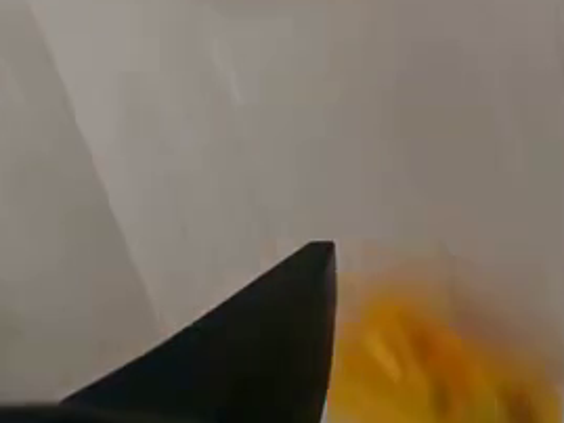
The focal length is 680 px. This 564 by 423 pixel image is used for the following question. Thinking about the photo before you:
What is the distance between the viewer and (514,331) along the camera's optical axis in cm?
19.0

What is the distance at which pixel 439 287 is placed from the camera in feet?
0.632

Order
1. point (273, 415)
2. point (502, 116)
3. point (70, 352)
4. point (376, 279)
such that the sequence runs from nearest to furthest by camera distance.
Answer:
1. point (273, 415)
2. point (502, 116)
3. point (376, 279)
4. point (70, 352)

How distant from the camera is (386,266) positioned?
0.195 m

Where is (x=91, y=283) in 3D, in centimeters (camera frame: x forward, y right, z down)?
(22.5, -5.7, 2.2)

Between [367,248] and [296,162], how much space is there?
0.032 meters

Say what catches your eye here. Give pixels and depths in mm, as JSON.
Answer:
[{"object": "orange bottle", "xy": [447, 384], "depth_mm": 191}]

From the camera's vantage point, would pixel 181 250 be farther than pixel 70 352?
No

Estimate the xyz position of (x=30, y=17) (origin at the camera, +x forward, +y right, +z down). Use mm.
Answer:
(206, -71, -56)

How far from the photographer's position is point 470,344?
0.637 feet

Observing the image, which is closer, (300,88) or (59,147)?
(300,88)

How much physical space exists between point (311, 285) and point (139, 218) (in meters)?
0.133

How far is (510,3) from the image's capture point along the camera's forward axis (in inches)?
6.49

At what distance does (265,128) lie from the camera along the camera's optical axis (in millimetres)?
194

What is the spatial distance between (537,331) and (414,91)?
0.077 meters

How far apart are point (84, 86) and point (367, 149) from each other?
8.5 cm

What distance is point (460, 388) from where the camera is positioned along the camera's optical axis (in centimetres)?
19.1

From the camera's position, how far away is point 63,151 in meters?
0.215
